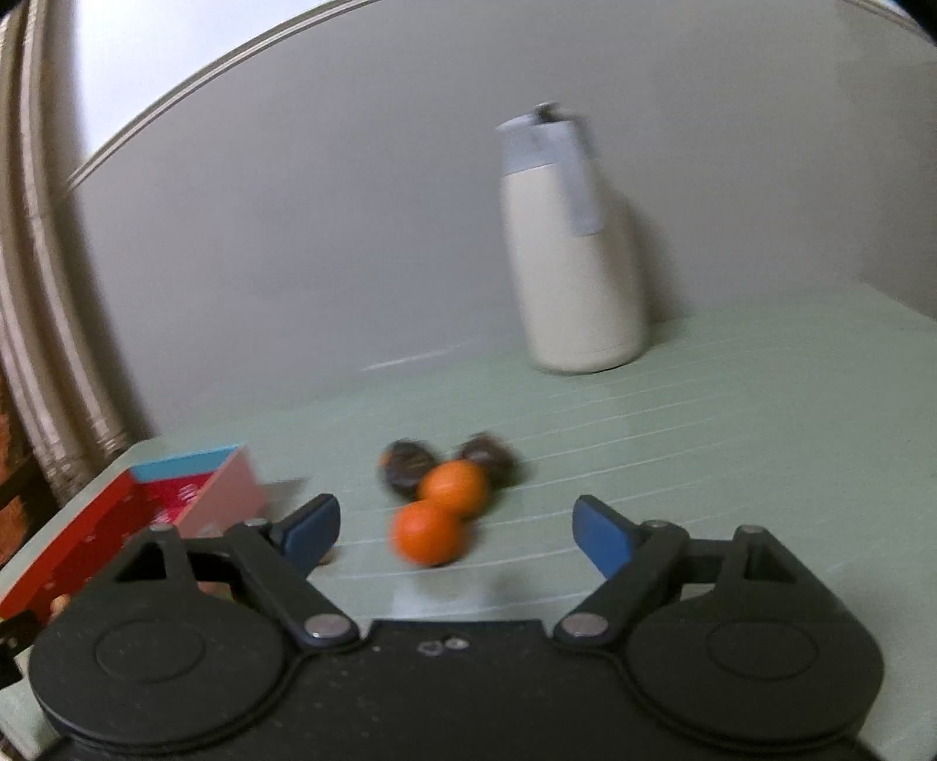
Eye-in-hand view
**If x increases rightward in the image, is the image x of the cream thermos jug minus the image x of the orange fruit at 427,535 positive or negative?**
Positive.

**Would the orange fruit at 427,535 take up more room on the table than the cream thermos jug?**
No.

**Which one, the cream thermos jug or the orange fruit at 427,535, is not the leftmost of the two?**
The cream thermos jug.

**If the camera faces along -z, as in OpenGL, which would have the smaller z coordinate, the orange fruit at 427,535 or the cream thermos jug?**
The cream thermos jug.

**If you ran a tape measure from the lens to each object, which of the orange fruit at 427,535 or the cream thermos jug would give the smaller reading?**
The orange fruit.

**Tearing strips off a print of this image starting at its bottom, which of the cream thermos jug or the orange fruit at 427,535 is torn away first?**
The orange fruit.

